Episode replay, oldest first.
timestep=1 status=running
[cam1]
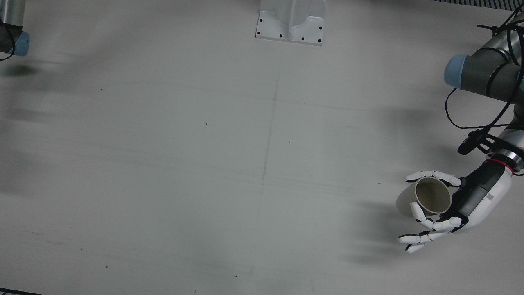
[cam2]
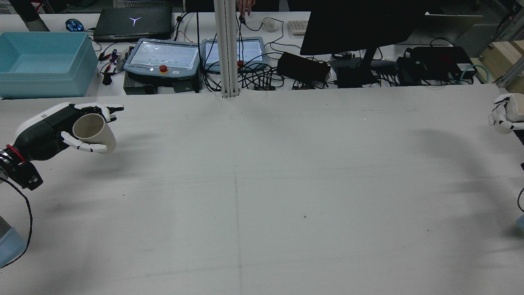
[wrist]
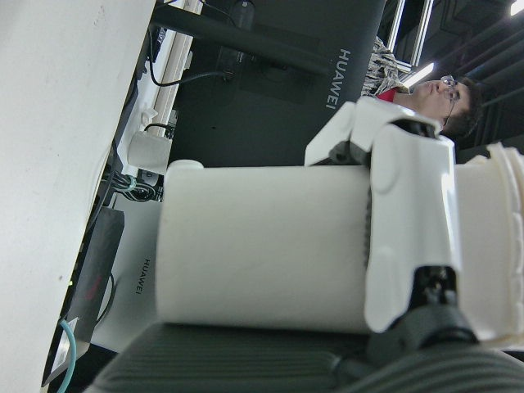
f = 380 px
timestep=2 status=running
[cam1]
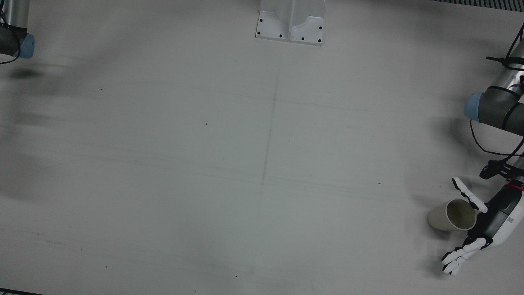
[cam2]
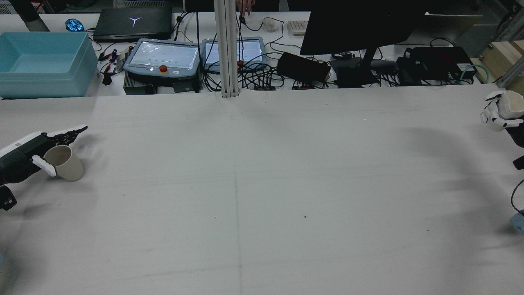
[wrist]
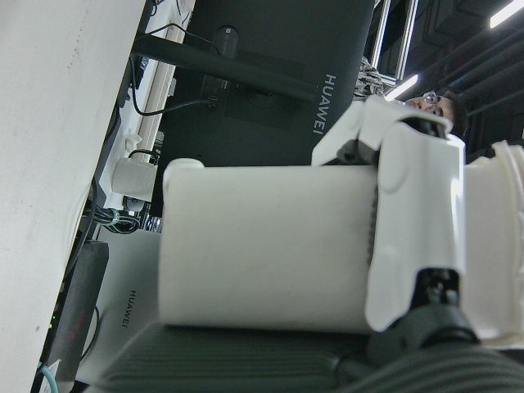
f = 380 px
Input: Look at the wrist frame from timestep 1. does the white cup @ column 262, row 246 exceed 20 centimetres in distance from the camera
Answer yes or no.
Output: No.
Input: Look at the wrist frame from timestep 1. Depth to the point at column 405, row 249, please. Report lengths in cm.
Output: 9.1
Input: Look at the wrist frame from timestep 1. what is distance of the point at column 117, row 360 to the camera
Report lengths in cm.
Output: 10.0
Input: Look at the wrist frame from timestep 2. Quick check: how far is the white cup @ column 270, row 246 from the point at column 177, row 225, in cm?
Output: 2.9
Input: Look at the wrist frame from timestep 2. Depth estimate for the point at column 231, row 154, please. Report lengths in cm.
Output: 68.1
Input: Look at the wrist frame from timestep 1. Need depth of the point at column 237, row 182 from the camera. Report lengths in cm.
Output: 11.4
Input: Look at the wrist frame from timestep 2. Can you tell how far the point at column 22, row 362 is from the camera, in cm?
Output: 36.7
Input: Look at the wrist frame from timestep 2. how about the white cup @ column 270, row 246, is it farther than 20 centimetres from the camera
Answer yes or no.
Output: No.
